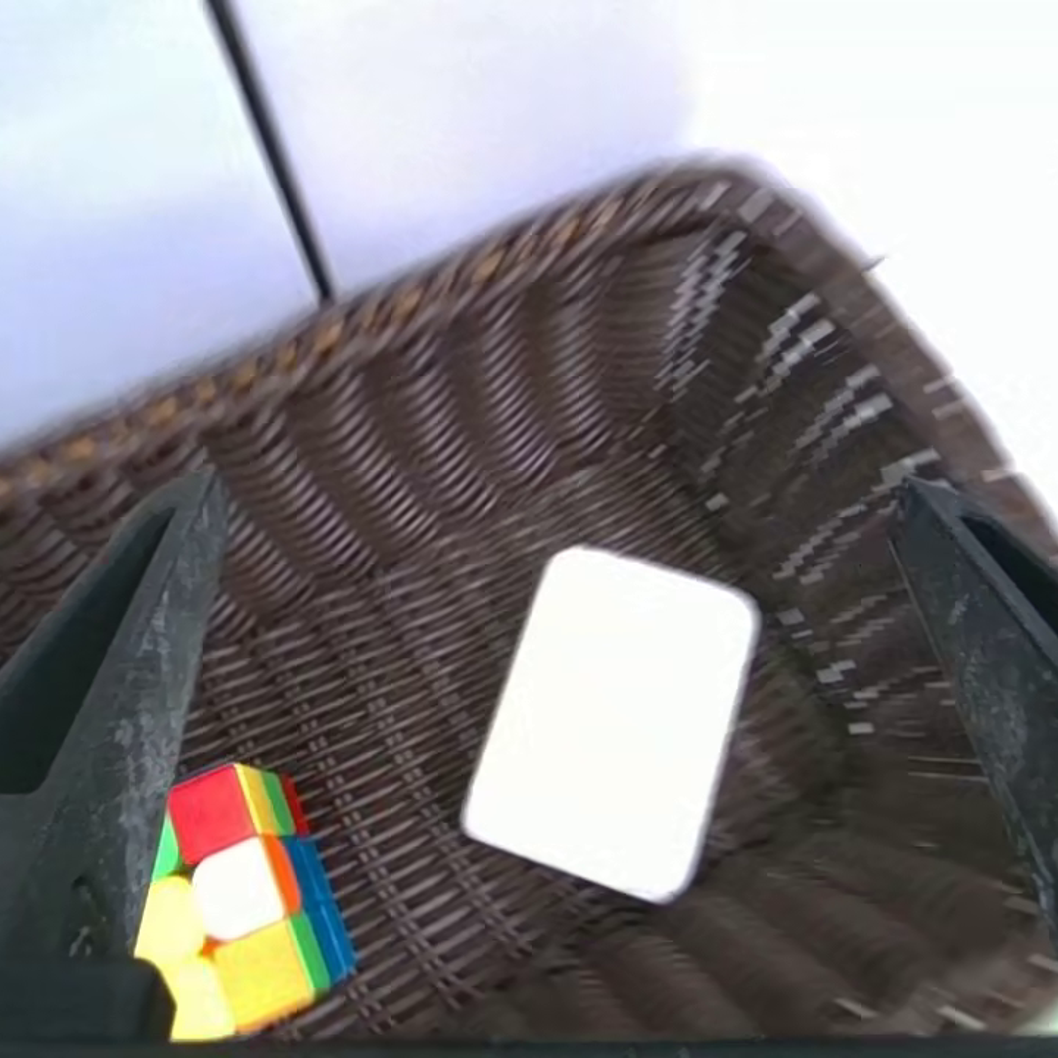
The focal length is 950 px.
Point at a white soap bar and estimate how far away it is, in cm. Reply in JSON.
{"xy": [606, 744], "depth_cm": 24.8}
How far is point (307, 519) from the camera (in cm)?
26.9
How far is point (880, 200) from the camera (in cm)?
31.7
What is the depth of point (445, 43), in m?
0.170
